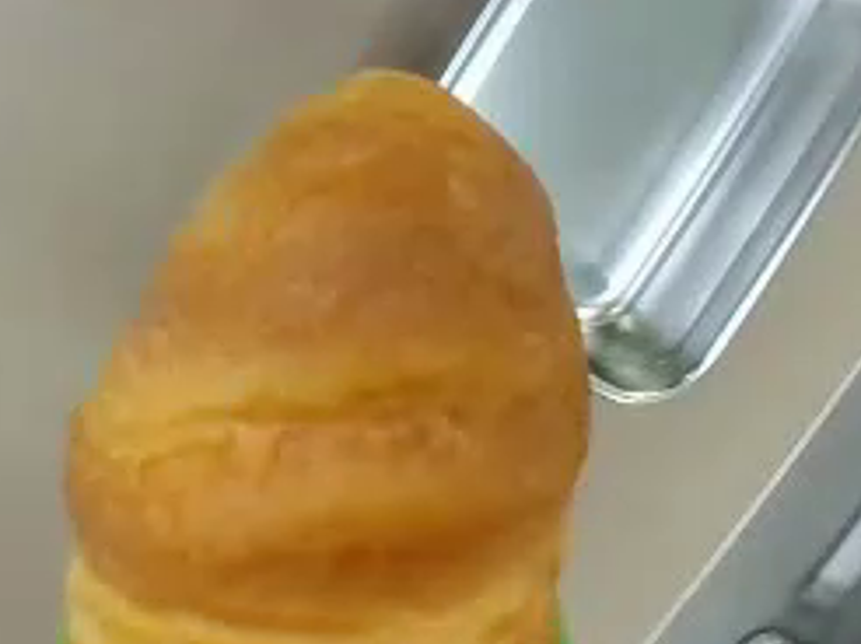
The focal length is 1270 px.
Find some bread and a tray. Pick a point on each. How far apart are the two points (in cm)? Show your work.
Bread: at (330, 425), depth ≈ 9.8 cm
Tray: at (687, 40), depth ≈ 40.8 cm
Offset in the image plane ≈ 17.3 cm
Depth offset = 40.8 − 9.8 = 31.0 cm
Straight-line distance = √(offset in the image plane² + depth offset²) = √(17.3² + 31.0²) = 35.5 cm
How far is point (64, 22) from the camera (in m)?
0.38
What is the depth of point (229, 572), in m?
0.10
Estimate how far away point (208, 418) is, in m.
0.10
